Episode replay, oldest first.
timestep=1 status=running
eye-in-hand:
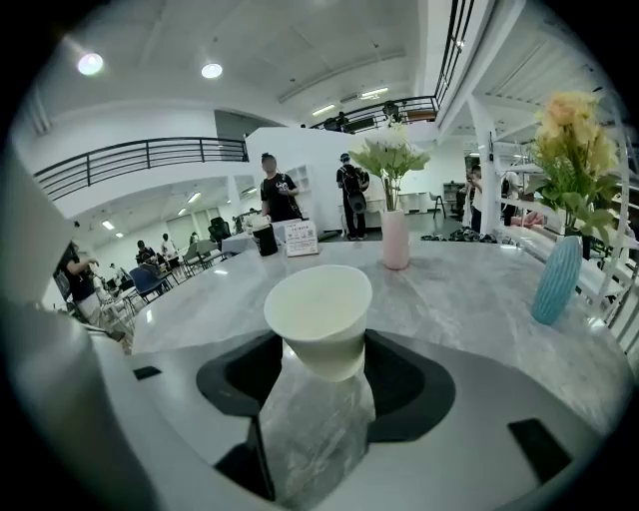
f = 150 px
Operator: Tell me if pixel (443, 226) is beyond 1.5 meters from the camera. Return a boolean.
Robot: true
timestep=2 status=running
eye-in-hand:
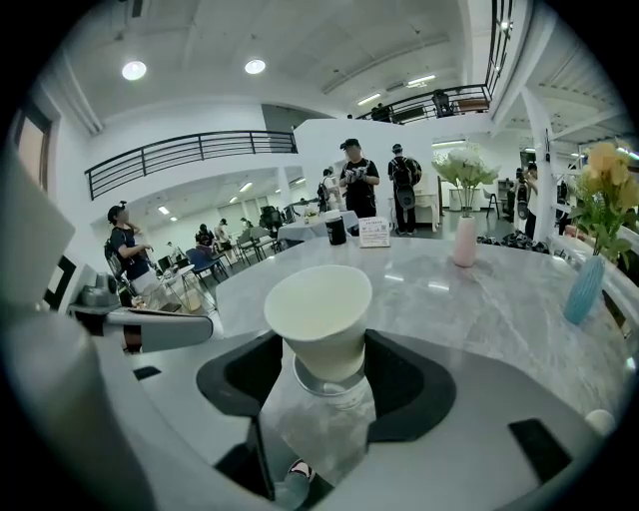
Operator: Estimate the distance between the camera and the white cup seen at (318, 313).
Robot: 0.08 meters
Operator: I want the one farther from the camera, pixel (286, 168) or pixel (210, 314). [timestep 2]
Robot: pixel (286, 168)
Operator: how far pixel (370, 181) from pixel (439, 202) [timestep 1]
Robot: 2.52 meters
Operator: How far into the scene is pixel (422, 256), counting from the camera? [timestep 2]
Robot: 0.41 meters
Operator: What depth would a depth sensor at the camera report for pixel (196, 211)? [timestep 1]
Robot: 3.83 meters
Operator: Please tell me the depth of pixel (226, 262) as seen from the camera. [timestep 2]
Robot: 3.62 meters
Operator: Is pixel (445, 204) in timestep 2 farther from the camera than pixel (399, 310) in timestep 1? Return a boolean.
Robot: true
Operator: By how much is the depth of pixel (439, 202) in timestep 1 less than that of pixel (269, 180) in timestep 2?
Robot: 0.90 meters
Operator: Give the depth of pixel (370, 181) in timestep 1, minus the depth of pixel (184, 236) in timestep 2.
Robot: -0.54 meters
